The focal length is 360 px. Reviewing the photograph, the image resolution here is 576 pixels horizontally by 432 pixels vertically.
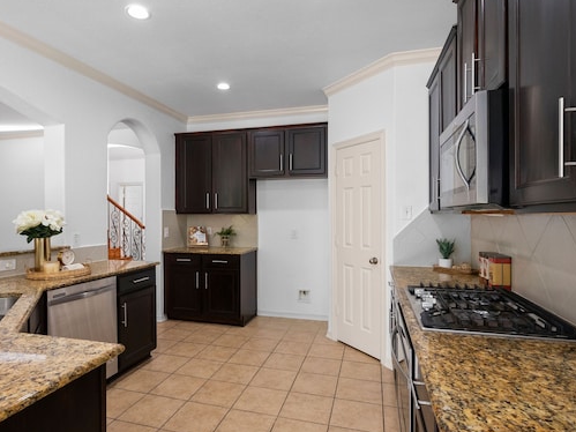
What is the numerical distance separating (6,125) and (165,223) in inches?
116

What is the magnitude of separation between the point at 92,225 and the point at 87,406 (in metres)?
2.43

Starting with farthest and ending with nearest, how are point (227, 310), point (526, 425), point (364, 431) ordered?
point (227, 310) → point (364, 431) → point (526, 425)

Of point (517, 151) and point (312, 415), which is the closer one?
point (517, 151)

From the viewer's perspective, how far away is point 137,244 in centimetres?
530

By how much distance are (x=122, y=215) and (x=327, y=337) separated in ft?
11.7

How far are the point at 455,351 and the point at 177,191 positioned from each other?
13.2 feet

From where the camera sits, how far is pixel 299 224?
454cm

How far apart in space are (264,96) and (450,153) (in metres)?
2.63

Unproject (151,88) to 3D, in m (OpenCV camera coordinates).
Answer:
(-1.43, -1.33, 3.63)

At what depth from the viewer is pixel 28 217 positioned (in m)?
2.36

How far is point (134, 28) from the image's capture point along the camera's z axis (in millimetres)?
2450

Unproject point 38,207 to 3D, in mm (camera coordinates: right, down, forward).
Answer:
(-4048, -140, 5539)

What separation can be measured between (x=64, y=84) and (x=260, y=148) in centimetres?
215

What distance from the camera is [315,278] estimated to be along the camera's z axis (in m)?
4.51

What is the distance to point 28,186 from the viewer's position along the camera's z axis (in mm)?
5409

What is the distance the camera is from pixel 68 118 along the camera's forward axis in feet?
9.50

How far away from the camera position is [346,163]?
361cm

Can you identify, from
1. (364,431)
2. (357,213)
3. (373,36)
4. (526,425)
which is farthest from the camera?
(357,213)

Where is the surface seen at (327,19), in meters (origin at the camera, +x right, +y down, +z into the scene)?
(0.26, -1.34, 2.42)

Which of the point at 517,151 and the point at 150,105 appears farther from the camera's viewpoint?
the point at 150,105

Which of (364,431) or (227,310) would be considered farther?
(227,310)

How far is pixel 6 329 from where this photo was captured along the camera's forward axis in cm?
132
